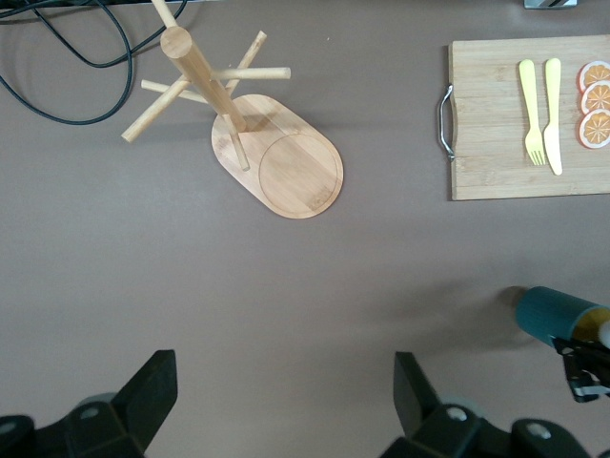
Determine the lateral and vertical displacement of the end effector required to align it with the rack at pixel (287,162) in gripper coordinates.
In the gripper frame, pointing the fingers straight at the rack at pixel (287,162) calls for a shift of 2.2 centimeters to the left and 13.4 centimeters up.

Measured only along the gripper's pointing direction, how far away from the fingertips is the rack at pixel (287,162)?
The remaining forward travel before the fingers are even with the rack at pixel (287,162) is 41.3 centimeters.

